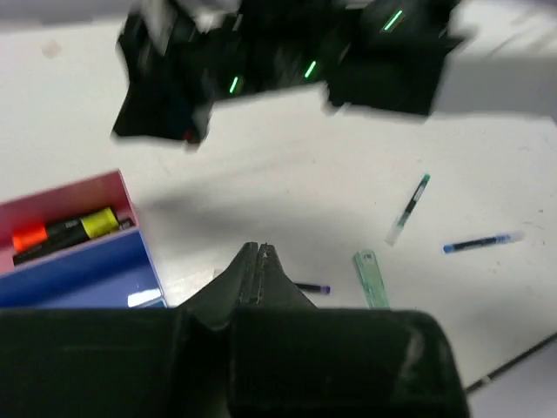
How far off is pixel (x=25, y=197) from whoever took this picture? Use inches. I'd say 13.1 inches.
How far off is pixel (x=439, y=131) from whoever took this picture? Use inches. I'd say 23.0 inches.
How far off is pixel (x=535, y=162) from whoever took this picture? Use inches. I'd say 23.4 inches.
